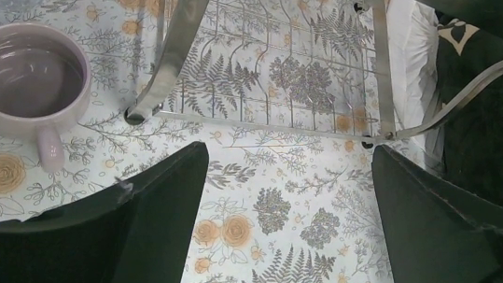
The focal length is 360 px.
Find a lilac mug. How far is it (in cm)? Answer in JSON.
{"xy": [42, 68], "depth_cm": 38.2}
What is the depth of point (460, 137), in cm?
66.8
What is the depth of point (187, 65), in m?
0.481
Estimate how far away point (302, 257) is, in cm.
51.6
